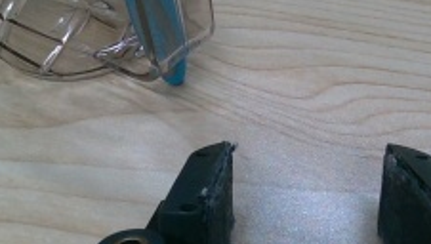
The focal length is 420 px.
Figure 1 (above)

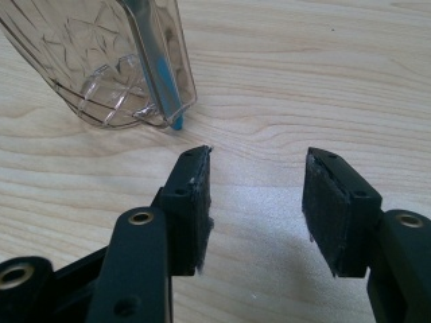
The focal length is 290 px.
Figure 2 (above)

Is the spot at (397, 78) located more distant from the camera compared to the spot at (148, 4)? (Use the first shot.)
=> yes
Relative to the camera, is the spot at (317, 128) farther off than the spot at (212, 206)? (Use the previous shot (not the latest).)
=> yes
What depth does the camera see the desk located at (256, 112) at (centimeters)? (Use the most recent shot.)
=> 16.9 cm
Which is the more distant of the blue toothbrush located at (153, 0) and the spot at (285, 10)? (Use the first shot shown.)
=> the spot at (285, 10)
